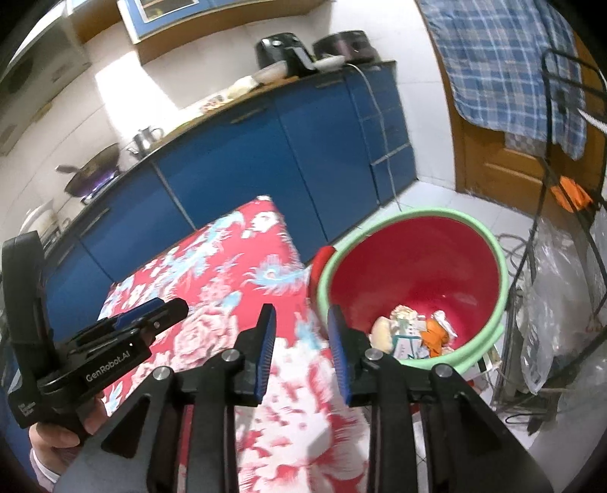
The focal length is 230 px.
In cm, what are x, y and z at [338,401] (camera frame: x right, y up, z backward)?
(2.9, -12.0, -15.7)

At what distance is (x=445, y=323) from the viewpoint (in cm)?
38.2

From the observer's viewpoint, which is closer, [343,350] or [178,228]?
[343,350]

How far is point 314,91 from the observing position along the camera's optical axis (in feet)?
2.554

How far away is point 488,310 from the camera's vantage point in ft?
0.753

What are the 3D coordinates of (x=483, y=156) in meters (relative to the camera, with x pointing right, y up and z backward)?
(0.919, 0.480, -0.840)

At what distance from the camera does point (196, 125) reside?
612mm

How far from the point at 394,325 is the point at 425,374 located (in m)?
0.375

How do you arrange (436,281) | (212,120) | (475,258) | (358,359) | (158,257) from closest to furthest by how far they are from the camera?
(358,359), (475,258), (436,281), (158,257), (212,120)

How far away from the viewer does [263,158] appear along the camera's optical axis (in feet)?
2.620

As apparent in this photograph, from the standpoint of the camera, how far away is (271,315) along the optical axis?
111 mm

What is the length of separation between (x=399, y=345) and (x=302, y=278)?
0.730 feet

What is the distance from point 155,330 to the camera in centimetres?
13.8

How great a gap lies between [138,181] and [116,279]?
1.196ft

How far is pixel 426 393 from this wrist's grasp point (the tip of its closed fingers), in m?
0.082

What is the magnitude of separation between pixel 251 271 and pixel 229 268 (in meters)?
0.052

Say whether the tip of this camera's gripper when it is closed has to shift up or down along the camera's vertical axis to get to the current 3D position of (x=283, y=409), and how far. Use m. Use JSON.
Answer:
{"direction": "down", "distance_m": 0.100}

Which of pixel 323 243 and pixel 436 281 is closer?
pixel 436 281

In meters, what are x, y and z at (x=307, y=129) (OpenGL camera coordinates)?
(0.020, 0.485, -0.837)

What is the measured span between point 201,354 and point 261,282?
0.123m

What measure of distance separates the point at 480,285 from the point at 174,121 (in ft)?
4.458

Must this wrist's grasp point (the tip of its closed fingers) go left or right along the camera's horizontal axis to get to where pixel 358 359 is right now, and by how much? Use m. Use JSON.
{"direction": "right", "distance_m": 0.019}

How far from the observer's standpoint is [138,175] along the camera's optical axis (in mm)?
584

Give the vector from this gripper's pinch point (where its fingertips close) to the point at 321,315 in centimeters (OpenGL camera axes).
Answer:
(2.1, -3.7, -13.1)

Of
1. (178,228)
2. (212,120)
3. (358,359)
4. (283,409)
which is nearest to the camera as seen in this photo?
(358,359)

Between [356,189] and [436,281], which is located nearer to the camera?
[436,281]

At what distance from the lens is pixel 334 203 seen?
1.058m
